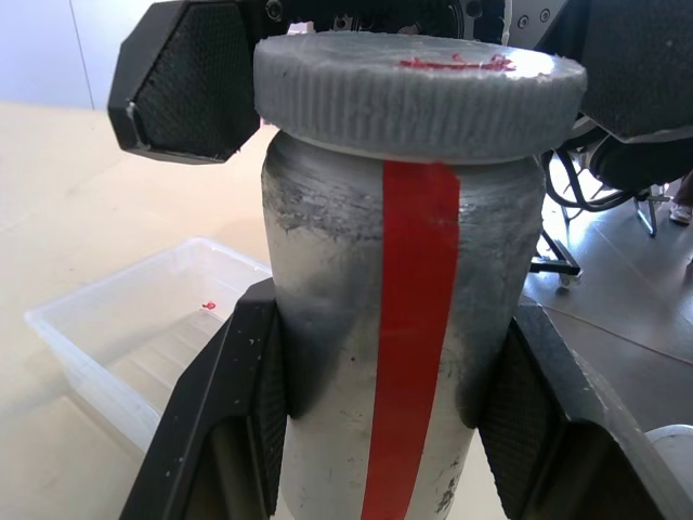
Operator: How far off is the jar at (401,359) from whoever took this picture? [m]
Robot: 0.064 m
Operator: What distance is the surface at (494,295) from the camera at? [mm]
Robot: 62 mm
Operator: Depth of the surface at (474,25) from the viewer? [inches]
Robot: 4.2 in
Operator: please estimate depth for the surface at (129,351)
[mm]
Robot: 226 mm
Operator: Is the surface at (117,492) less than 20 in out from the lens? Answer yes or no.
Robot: Yes
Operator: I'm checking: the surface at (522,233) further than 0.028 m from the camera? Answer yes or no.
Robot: Yes
